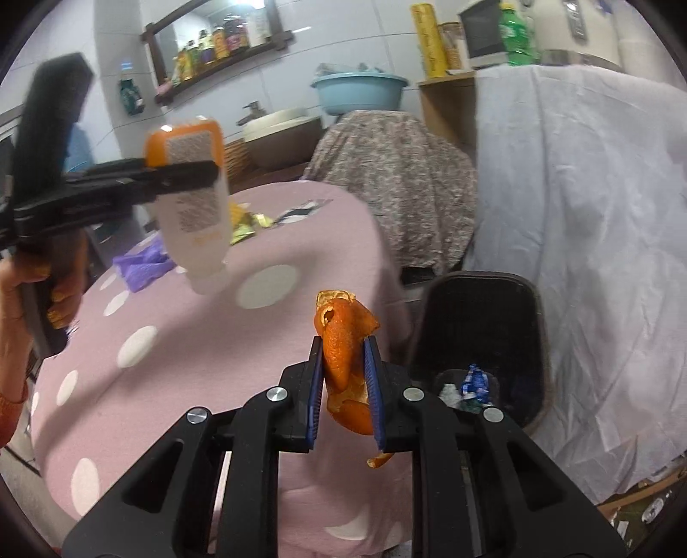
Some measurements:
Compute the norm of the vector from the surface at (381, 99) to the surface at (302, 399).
roughly 89.4 cm
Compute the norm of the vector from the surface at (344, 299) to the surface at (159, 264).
roughly 38.6 cm
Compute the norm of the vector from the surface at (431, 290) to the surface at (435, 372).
roughly 27.5 cm
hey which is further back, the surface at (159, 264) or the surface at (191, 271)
Farther: the surface at (159, 264)
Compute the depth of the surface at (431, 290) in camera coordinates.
Maybe 44.5 cm.
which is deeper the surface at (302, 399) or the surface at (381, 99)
The surface at (381, 99), it's more distant.
